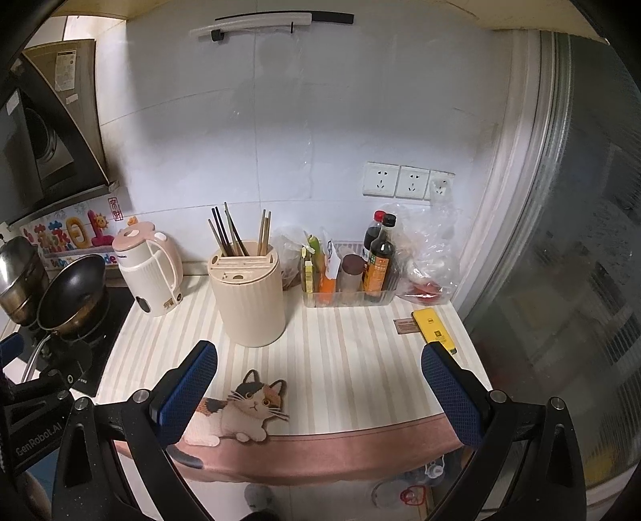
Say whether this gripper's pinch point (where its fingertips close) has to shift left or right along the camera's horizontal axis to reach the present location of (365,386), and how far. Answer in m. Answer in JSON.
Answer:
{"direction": "right", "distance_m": 0.090}

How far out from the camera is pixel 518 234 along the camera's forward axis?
1.537 feet

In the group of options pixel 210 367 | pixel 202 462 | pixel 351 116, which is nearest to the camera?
pixel 210 367

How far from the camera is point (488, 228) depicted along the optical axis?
1.683ft

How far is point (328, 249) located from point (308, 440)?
15.77 inches

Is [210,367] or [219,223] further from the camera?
[219,223]

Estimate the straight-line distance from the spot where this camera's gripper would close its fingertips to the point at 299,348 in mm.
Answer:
418

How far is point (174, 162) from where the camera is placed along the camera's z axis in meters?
0.470

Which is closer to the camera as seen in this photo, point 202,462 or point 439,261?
point 202,462

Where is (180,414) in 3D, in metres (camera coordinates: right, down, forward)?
(-0.053, 0.054, 0.071)

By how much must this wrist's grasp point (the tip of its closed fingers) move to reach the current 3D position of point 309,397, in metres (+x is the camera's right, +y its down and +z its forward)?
(-0.021, 0.206, 0.310)

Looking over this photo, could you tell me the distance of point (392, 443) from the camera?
0.367m

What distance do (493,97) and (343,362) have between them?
0.760 metres

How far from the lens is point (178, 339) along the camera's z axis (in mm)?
511

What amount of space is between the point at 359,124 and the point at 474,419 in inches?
21.61

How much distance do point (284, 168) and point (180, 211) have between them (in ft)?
0.977

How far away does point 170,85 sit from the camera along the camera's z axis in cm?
34.1

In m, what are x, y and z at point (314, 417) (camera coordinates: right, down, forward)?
(-0.010, 0.271, 0.407)

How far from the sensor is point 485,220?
51.7 centimetres

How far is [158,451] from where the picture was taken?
0.144 ft

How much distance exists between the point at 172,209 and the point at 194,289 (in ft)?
0.771

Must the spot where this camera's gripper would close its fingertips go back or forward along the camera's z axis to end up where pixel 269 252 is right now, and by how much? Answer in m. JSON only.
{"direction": "forward", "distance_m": 0.331}

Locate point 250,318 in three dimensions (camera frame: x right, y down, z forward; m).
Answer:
(-0.132, 0.085, 0.452)

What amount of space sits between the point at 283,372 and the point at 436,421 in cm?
33.7

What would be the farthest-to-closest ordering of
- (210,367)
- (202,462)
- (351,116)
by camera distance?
(351,116), (202,462), (210,367)

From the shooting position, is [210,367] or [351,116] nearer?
[210,367]

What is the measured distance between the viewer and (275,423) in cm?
39.1
